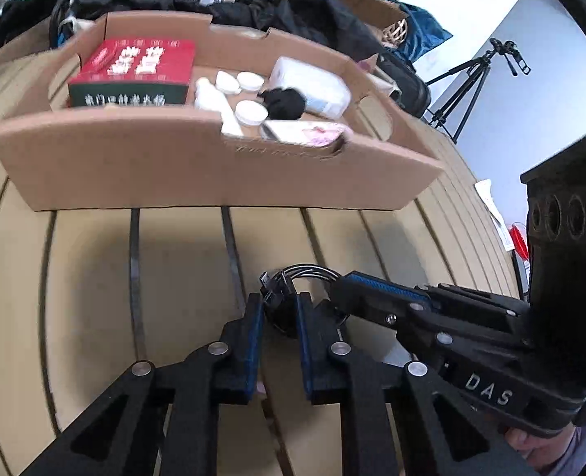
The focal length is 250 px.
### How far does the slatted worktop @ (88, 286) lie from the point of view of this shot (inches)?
3.9 in.

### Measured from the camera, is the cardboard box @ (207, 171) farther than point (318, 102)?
Nope.

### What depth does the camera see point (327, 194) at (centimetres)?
17.8 cm.

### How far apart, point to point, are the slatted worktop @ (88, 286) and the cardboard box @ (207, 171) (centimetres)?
9.1 cm.

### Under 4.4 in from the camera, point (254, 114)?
Nope.

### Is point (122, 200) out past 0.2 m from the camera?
Nope.

